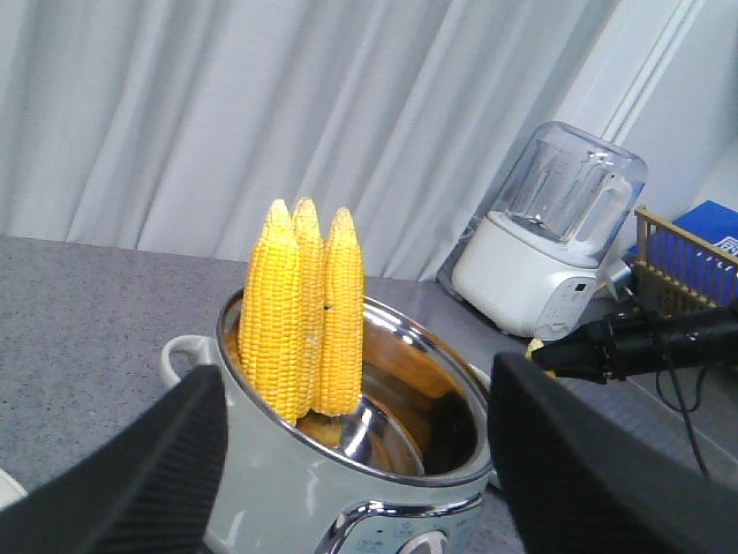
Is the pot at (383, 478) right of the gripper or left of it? Right
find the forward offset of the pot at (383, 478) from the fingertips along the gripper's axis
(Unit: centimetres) 16.8 centimeters
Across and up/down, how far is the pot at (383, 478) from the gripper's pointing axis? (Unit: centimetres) Right 1.9 centimeters / down 18.0 centimeters
